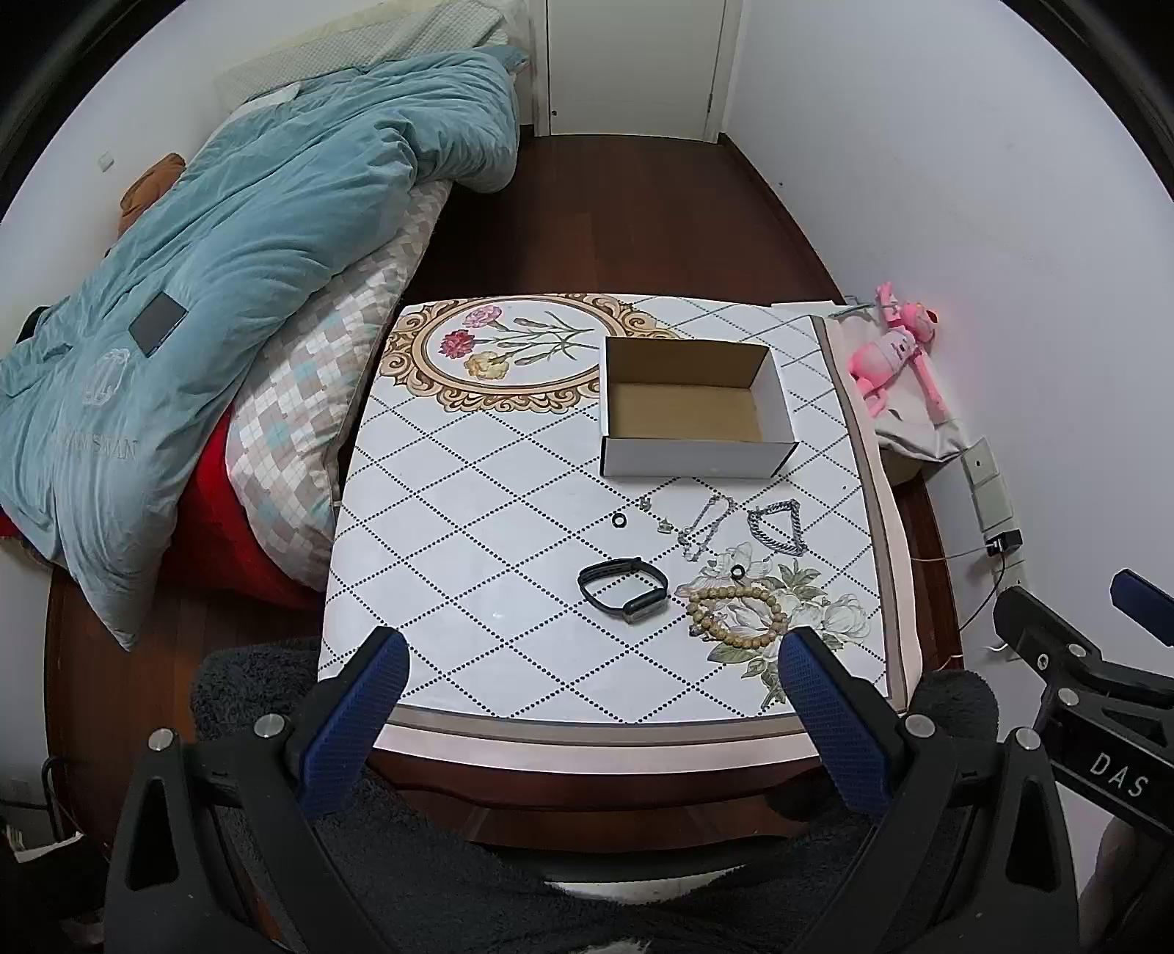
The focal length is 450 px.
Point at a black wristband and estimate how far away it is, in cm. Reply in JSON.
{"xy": [646, 604], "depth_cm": 35.2}
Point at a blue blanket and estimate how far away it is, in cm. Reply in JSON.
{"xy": [303, 183], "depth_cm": 42.2}
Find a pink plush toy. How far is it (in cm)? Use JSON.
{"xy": [874, 362], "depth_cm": 79.1}
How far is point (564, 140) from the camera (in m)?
1.675
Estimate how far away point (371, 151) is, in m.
0.451
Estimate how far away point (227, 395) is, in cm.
38.8
